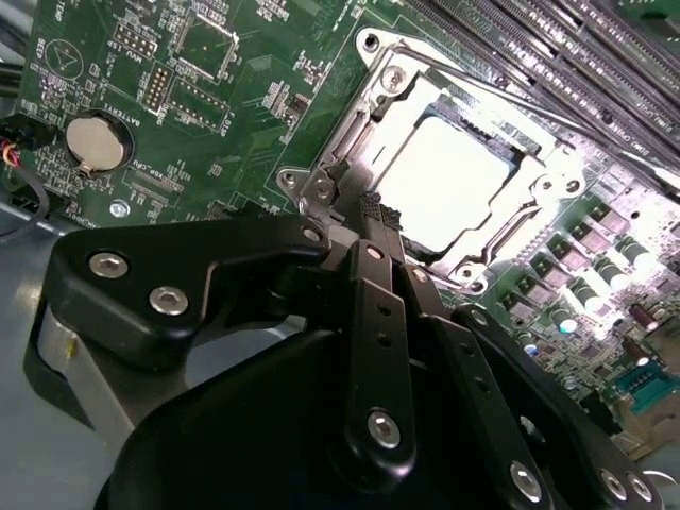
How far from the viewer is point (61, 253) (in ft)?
0.229

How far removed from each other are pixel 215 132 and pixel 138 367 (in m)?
0.105

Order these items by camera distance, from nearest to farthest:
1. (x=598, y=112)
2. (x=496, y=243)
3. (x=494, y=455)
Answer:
(x=494, y=455) < (x=598, y=112) < (x=496, y=243)

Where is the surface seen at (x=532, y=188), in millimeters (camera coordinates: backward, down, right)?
(-157, -24, 73)

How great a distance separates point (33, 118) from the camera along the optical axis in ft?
0.494

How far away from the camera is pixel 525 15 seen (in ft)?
0.427

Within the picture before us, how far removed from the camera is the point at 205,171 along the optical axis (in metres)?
0.160

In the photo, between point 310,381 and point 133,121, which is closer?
point 310,381

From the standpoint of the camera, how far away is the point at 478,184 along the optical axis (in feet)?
0.505

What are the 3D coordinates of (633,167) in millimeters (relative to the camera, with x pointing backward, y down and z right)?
(-154, -32, 109)

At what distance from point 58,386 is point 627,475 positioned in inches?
4.32

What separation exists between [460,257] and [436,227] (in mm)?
19

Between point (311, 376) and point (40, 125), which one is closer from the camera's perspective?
point (311, 376)

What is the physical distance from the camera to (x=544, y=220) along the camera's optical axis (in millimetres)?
168

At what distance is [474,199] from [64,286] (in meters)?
0.133

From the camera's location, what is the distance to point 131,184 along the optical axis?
163mm

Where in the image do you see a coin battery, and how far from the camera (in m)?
[94,141], 0.148 m

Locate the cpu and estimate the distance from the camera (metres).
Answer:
[446, 181], 0.153 metres

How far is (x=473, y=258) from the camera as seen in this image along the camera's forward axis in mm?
174
